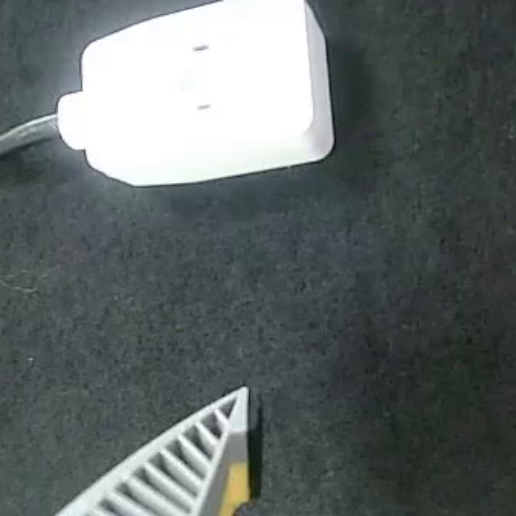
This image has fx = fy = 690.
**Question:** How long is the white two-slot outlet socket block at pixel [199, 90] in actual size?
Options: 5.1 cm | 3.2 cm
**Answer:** 5.1 cm

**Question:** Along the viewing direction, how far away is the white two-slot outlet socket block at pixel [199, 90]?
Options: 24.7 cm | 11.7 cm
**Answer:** 11.7 cm

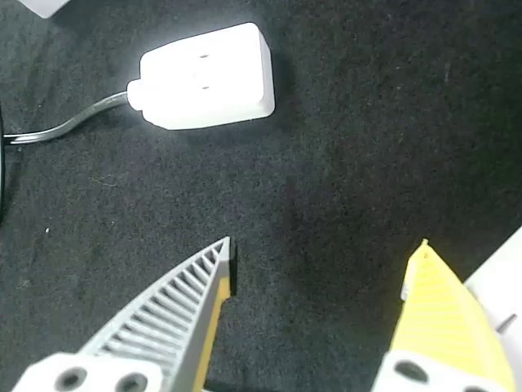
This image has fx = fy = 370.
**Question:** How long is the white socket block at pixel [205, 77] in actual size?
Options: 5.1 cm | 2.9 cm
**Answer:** 5.1 cm

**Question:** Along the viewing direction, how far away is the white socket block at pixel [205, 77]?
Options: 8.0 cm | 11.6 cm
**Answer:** 11.6 cm

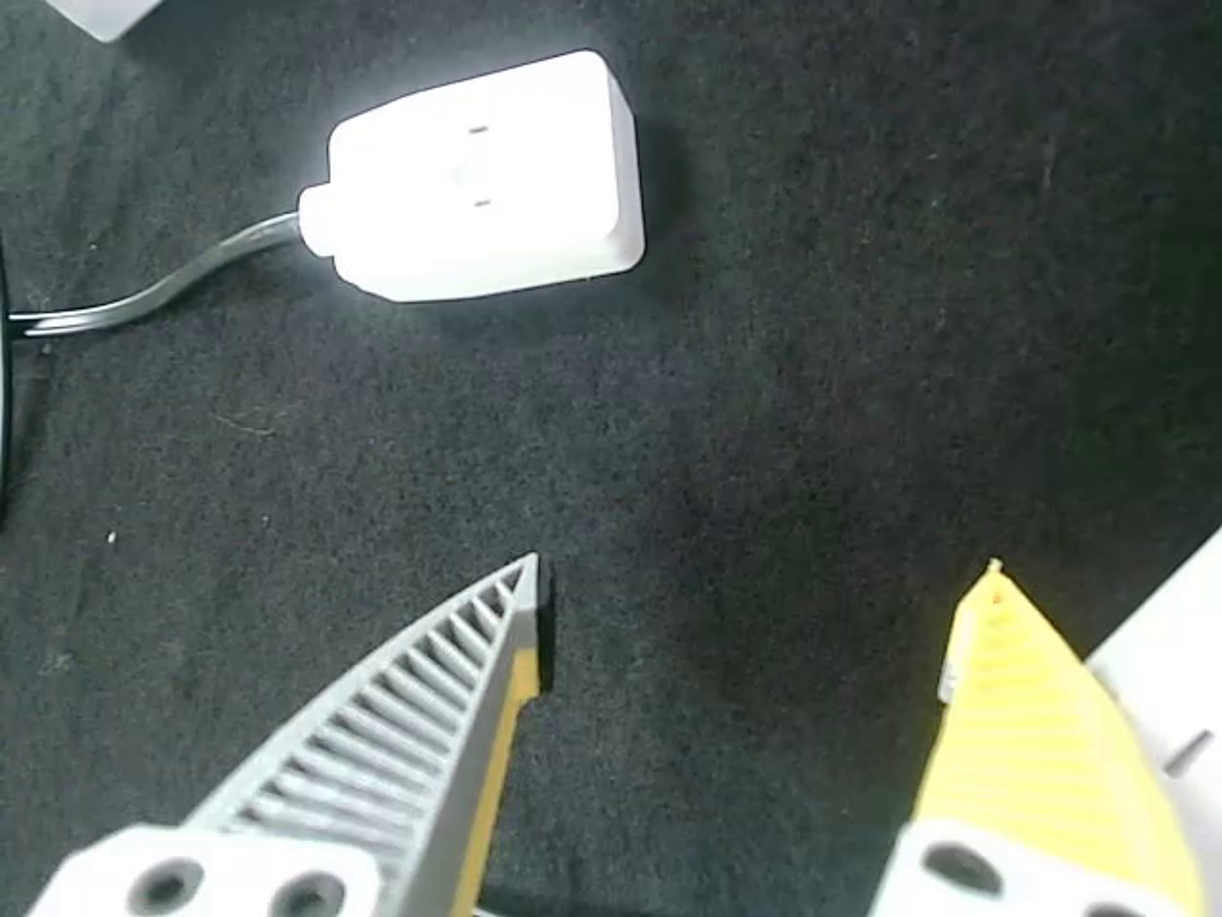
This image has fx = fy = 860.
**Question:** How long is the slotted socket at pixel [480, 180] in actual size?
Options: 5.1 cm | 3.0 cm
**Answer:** 5.1 cm

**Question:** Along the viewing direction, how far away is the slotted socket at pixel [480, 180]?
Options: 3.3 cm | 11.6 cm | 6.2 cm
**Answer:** 11.6 cm

